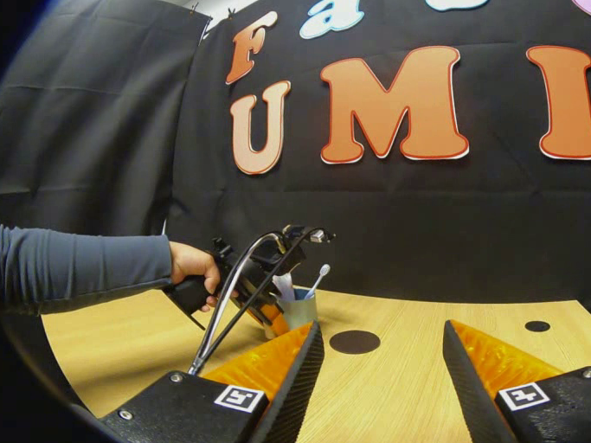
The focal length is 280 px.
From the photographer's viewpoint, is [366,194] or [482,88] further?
[366,194]

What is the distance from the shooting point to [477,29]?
0.365 metres

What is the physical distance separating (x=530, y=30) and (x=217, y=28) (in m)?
1.277

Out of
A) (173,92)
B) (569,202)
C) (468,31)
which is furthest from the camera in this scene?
(173,92)

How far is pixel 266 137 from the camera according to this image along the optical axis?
2.650ft

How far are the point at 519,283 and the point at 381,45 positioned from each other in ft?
2.379

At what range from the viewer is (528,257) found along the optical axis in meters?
0.415

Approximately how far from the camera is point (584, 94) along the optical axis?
9.66 inches

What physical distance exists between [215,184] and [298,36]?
0.641 metres

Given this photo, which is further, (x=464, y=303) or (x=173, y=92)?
(x=173, y=92)

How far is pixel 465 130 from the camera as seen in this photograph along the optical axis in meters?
0.442

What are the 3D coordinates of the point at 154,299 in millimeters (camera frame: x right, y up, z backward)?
(-418, -244, -680)

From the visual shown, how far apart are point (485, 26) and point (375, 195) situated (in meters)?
0.537

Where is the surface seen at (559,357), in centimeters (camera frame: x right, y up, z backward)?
(37.5, -26.2, -22.7)

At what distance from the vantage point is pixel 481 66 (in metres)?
0.384

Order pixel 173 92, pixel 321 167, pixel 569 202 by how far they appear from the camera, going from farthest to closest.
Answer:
1. pixel 173 92
2. pixel 321 167
3. pixel 569 202

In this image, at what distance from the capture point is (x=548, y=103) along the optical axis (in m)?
0.310

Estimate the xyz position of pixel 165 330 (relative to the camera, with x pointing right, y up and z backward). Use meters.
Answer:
(-0.303, -0.261, -0.509)

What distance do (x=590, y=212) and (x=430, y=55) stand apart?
0.520m

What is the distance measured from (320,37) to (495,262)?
0.827 metres

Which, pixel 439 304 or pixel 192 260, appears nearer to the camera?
pixel 192 260

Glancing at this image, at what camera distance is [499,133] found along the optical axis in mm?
397

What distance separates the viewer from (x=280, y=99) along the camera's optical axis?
2.467 feet
